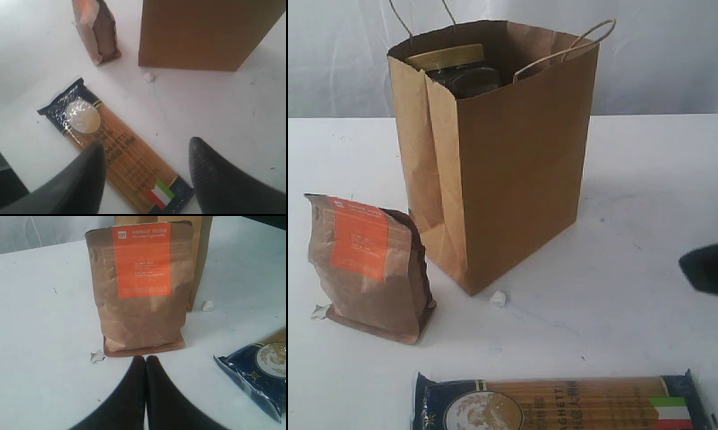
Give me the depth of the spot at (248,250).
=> 57.1 cm
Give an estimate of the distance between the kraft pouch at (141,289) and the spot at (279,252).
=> 47.3 cm
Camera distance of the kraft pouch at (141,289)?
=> 25.8 cm
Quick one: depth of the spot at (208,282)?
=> 46.2 cm
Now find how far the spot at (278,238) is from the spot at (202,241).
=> 42.9 cm
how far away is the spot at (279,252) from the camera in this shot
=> 55.7 cm
